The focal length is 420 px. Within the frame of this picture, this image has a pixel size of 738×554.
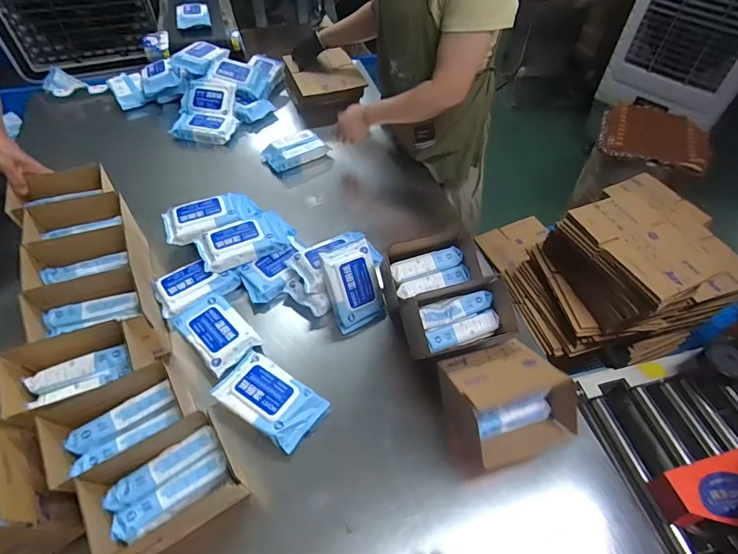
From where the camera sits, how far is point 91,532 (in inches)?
20.83

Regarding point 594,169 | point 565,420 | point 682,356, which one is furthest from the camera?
point 594,169

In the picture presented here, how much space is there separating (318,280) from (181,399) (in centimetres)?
33.0

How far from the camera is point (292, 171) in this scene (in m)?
1.28

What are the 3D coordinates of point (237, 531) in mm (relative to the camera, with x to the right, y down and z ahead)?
(-212, 413, 702)

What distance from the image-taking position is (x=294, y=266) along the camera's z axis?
3.023 feet

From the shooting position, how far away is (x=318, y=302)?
90.0 cm

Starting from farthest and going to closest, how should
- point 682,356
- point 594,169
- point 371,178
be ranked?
1. point 594,169
2. point 371,178
3. point 682,356

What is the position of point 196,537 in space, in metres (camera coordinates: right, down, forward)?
(-0.276, 0.418, 0.699)

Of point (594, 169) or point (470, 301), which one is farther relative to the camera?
point (594, 169)

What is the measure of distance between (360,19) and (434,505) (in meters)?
1.46

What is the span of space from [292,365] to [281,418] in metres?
0.13

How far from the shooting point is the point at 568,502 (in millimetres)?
695

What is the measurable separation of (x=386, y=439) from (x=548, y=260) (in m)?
0.62

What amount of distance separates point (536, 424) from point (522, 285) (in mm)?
467

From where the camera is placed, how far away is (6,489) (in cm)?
56.9

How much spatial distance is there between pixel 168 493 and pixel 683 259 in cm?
105.7

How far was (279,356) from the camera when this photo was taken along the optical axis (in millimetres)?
868

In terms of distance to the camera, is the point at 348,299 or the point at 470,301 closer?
the point at 470,301

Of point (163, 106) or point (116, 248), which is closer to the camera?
point (116, 248)

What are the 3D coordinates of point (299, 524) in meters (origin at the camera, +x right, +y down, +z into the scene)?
(-0.111, 0.400, 0.691)

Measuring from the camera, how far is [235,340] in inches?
32.64

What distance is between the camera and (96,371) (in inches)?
27.97
